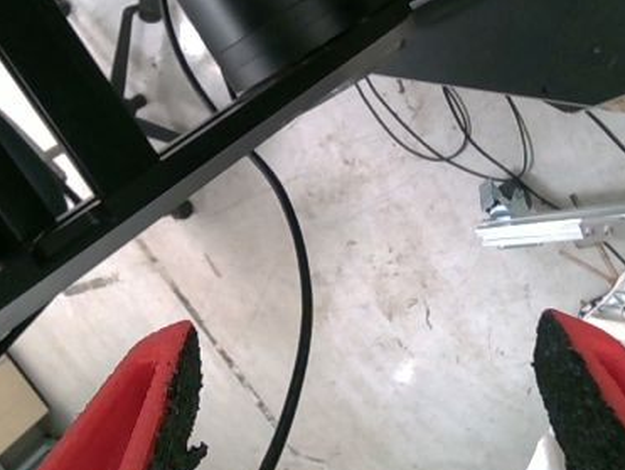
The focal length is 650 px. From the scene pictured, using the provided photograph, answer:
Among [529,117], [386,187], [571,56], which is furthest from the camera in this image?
[386,187]

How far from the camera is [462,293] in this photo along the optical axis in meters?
1.55

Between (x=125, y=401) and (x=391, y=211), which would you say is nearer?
(x=125, y=401)

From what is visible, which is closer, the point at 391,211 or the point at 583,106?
the point at 583,106

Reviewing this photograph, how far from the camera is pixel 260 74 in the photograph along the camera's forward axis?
361mm

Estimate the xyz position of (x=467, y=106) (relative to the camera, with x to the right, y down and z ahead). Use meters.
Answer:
(0.298, -0.247, 1.236)

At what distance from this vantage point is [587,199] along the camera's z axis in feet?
3.94

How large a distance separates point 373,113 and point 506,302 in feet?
1.71

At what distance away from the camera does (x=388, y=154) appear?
142.8 centimetres

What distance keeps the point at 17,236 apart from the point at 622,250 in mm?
1141

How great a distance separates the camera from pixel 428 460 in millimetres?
2091

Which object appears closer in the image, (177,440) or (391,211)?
(177,440)

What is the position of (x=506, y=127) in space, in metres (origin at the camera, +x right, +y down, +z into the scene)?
(0.365, -0.203, 1.211)

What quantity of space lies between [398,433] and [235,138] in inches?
76.87

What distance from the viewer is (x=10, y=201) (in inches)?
12.27

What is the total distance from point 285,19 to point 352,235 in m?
1.32

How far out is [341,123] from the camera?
57.48 inches

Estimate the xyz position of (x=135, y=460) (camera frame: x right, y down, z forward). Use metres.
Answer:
(-0.019, 0.024, 0.070)

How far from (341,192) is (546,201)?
0.51m

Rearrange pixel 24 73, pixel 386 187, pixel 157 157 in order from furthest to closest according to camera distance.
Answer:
pixel 386 187, pixel 157 157, pixel 24 73

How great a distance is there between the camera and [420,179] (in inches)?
55.79

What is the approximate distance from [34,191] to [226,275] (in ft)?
6.06

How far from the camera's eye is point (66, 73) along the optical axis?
256 millimetres
